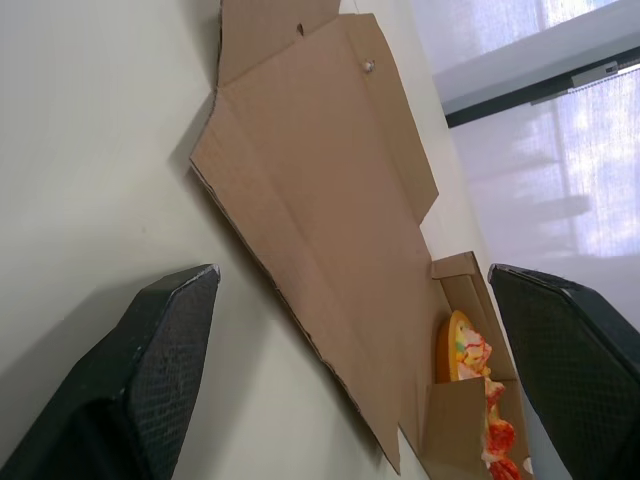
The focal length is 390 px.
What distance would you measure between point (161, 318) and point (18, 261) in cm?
3.0

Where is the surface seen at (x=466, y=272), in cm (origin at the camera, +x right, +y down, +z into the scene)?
(12.6, 3.0, 33.7)

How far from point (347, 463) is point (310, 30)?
20.9 centimetres

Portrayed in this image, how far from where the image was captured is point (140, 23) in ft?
0.36

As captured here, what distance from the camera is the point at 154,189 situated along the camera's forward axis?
0.326 feet

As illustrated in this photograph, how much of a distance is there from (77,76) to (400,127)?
271 mm

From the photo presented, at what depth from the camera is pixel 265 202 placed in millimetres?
131

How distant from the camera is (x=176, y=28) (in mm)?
120

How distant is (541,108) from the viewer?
905 mm

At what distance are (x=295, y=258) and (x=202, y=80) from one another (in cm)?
6.5

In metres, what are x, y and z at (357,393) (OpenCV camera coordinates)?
(0.016, 0.066, 0.165)

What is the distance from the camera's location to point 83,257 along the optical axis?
3.20 inches

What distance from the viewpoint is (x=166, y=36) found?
0.12m

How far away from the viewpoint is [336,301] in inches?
6.43

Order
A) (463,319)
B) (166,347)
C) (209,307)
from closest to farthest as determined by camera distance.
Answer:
(166,347)
(209,307)
(463,319)

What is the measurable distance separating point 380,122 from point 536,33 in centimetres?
75.6

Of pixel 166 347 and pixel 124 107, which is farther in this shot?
pixel 124 107

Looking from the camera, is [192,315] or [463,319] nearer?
[192,315]

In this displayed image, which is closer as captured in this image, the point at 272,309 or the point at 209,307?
the point at 209,307

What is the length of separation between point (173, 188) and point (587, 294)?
0.319ft

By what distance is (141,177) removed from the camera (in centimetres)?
9.7

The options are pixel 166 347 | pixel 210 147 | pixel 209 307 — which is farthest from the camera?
pixel 210 147

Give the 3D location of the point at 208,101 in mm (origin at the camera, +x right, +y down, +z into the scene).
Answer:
(-35, -42, 122)
